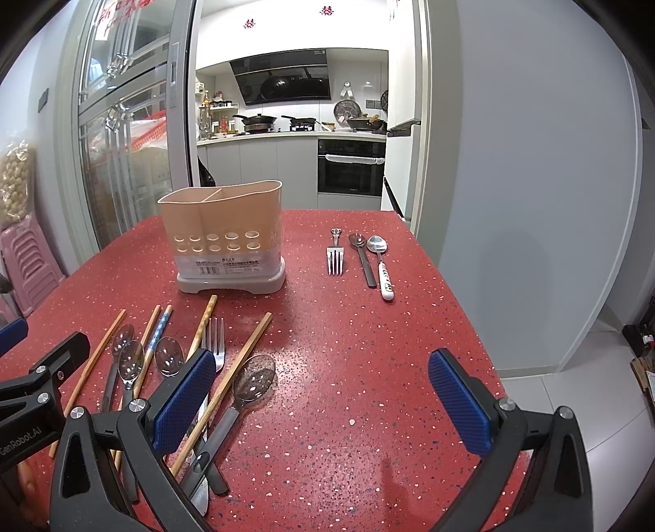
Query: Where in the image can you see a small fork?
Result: column 335, row 255
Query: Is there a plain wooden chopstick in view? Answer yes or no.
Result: Yes
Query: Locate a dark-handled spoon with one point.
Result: column 362, row 257
